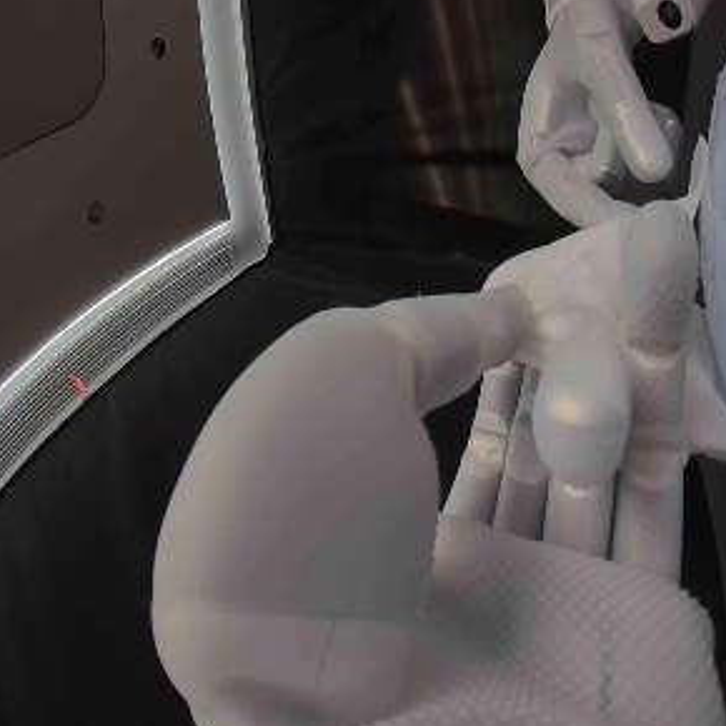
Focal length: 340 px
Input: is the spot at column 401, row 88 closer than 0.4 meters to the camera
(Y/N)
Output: N
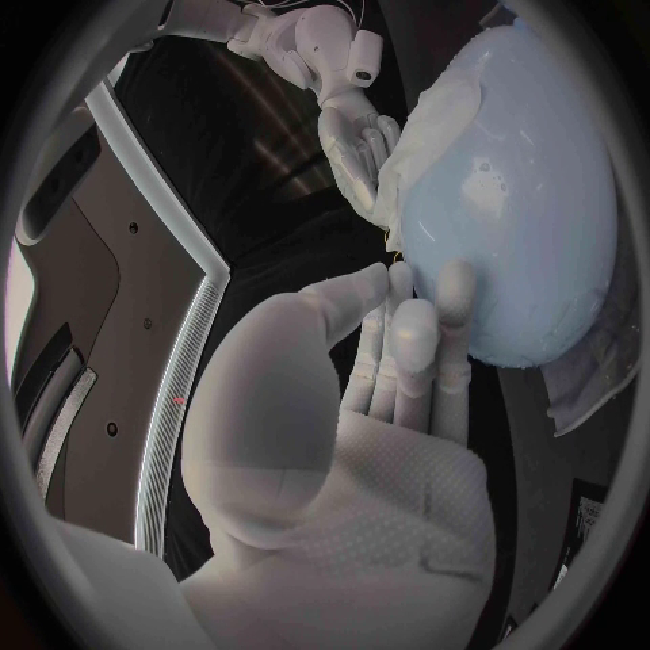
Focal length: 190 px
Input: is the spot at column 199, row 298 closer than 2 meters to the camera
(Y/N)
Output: Y
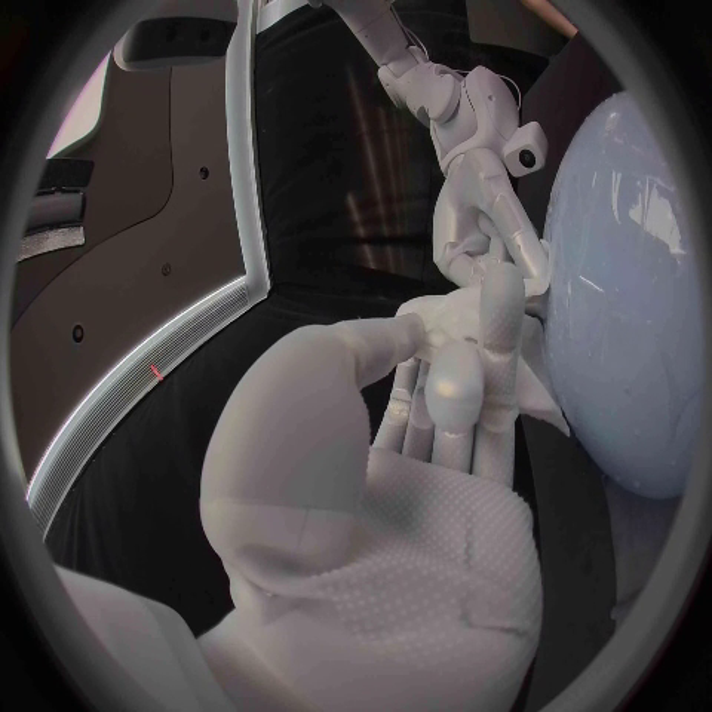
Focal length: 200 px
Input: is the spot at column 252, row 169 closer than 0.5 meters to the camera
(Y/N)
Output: N
